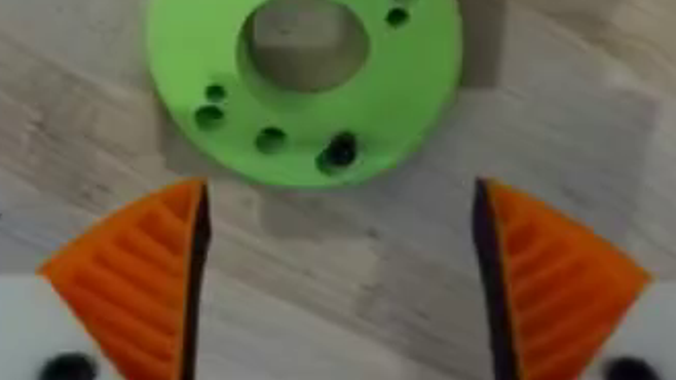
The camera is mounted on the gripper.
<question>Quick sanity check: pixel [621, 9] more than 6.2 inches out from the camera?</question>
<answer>yep</answer>
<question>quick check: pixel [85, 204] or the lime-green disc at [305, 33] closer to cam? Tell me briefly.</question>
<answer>That's the lime-green disc at [305, 33].</answer>
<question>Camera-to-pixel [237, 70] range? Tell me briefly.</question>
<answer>8.4 inches.</answer>
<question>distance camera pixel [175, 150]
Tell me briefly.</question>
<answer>Depth: 9.8 inches.</answer>
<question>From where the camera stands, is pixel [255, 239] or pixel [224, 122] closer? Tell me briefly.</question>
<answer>The nearer one is pixel [224, 122].</answer>
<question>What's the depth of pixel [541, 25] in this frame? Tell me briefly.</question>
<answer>It's roughly 9.0 inches from the lens.</answer>
